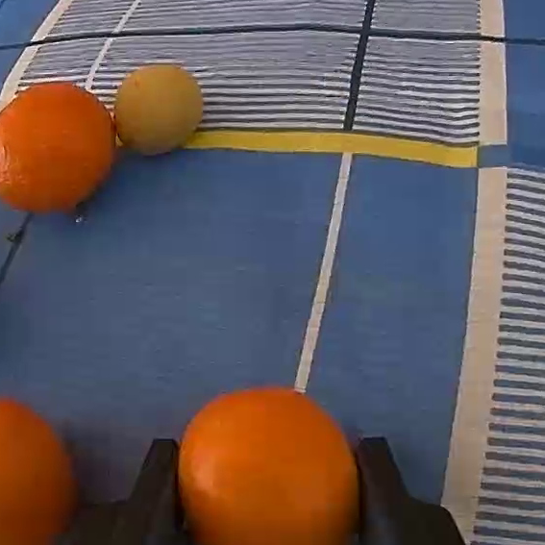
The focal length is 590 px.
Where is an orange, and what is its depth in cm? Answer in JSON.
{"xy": [269, 488], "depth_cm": 9.8}
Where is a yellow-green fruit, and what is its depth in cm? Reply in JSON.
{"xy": [159, 109], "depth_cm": 15.9}
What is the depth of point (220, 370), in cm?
13.8
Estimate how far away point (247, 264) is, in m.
0.15
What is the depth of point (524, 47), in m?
0.16
